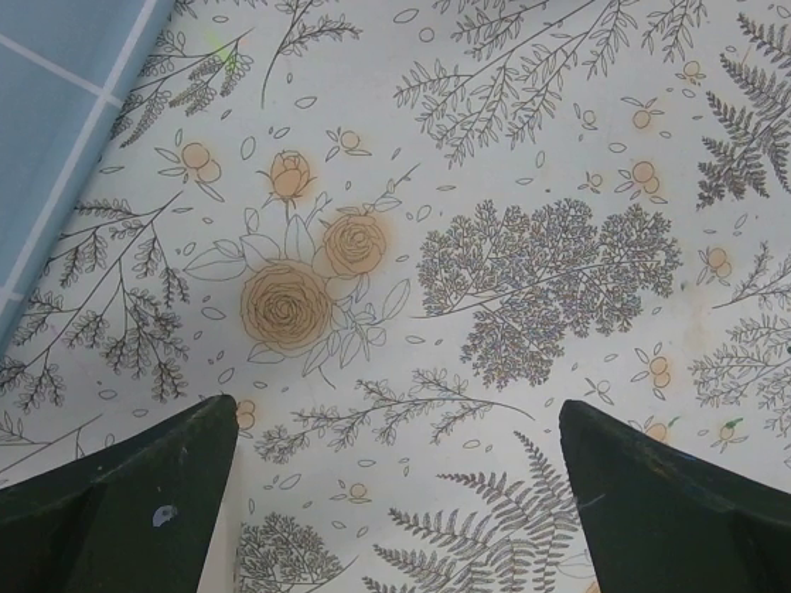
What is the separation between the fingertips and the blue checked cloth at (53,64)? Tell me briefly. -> Measured at the fingertips, my distance to the blue checked cloth at (53,64) is 185mm.
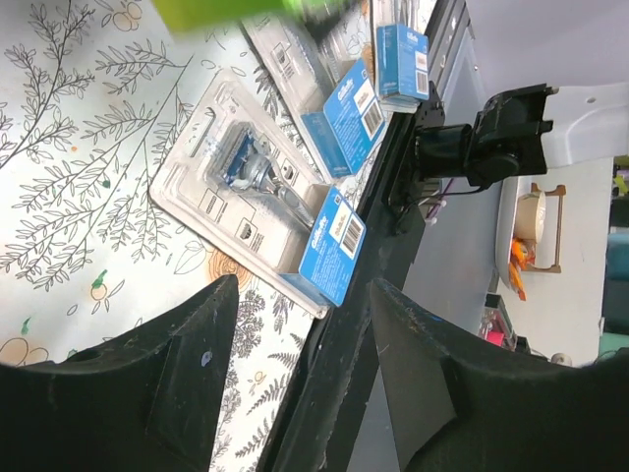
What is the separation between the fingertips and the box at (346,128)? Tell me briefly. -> Measured at the fingertips, my distance to the box at (346,128) is 210mm.
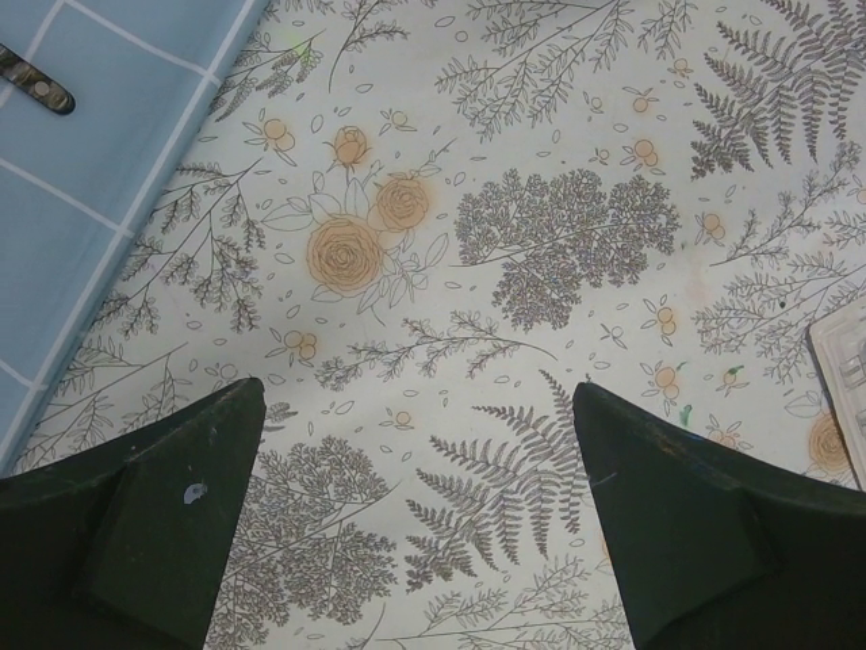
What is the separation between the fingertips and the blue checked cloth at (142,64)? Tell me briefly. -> Measured at the fingertips, my distance to the blue checked cloth at (142,64) is 220mm.
